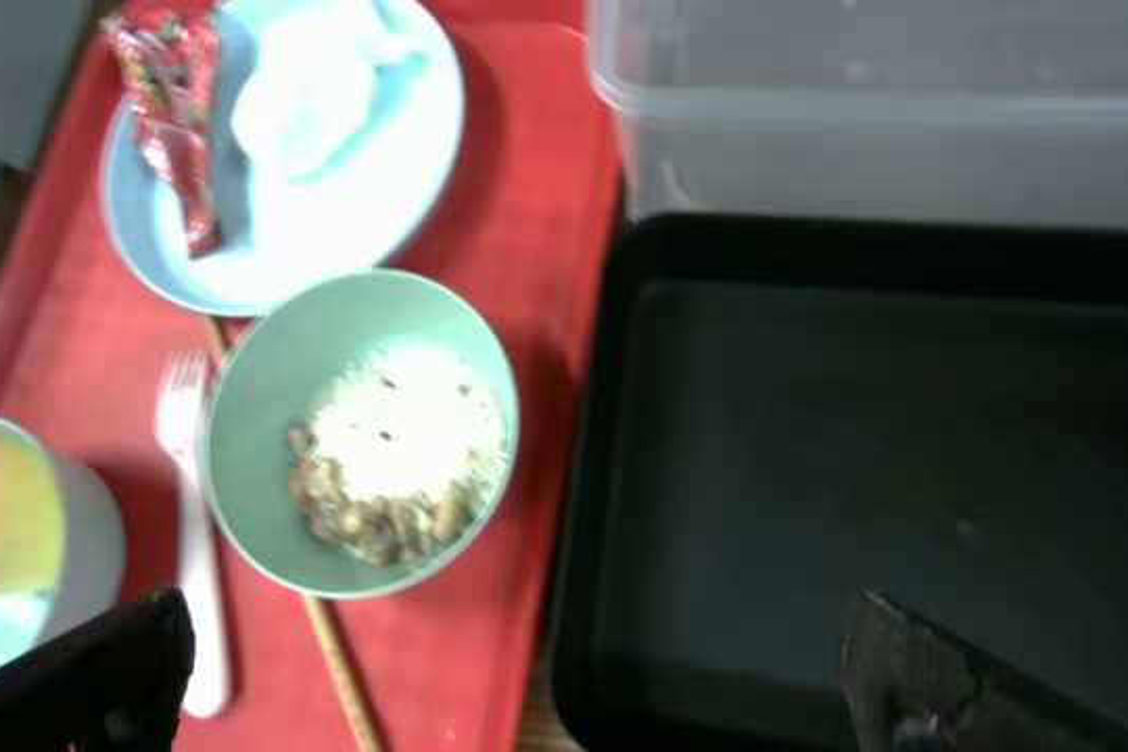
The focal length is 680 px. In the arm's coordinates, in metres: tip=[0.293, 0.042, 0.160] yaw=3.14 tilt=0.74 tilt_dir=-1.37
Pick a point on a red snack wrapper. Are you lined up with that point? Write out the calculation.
Red snack wrapper: at (161, 32)
Spot straight below the gripper: (597, 596)
Error right in the image ~ -0.211 m
Error up in the image ~ 0.270 m
Image right, in the arm's axes = (cos(yaw), sin(yaw)) = (cos(3.14), sin(3.14)) = (-1.000, 0.002)
Image up, in the arm's axes = (-sin(yaw), cos(yaw)) = (-0.002, -1.000)
Move = error right * image right + error up * image up = -0.211 * (-1.000, 0.002) + 0.270 * (-0.002, -1.000) = (0.210, -0.270) m
New position = tip + move = (0.293, 0.042) + (0.210, -0.270) = (0.503, -0.228) m
Length of the move = sqrt(0.210**2 + (-0.270)**2) = 0.342 m
Lined up (within 0.02 m)? 0.342 >= 0.02, so no
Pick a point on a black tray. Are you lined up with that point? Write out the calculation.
Black tray: at (886, 414)
Spot straight below the gripper: (597, 596)
Error right in the image ~ 0.108 m
Error up in the image ~ 0.064 m
Image right, in the arm's axes = (cos(yaw), sin(yaw)) = (cos(3.14), sin(3.14)) = (-1.000, 0.002)
Image up, in the arm's axes = (-sin(yaw), cos(yaw)) = (-0.002, -1.000)
Move = error right * image right + error up * image up = 0.108 * (-1.000, 0.002) + 0.064 * (-0.002, -1.000) = (-0.108, -0.064) m
New position = tip + move = (0.293, 0.042) + (-0.108, -0.064) = (0.185, -0.022) m
Length of the move = sqrt((-0.108)**2 + (-0.064)**2) = 0.126 m
Lined up (within 0.02 m)? 0.126 >= 0.02, so no
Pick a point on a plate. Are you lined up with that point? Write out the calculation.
Plate: at (310, 230)
Spot straight below the gripper: (597, 596)
Error right in the image ~ -0.129 m
Error up in the image ~ 0.161 m
Image right, in the arm's axes = (cos(yaw), sin(yaw)) = (cos(3.14), sin(3.14)) = (-1.000, 0.002)
Image up, in the arm's axes = (-sin(yaw), cos(yaw)) = (-0.002, -1.000)
Move = error right * image right + error up * image up = -0.129 * (-1.000, 0.002) + 0.161 * (-0.002, -1.000) = (0.129, -0.161) m
New position = tip + move = (0.293, 0.042) + (0.129, -0.161) = (0.422, -0.119) m
Length of the move = sqrt(0.129**2 + (-0.161)**2) = 0.206 m
Lined up (within 0.02 m)? 0.206 >= 0.02, so no
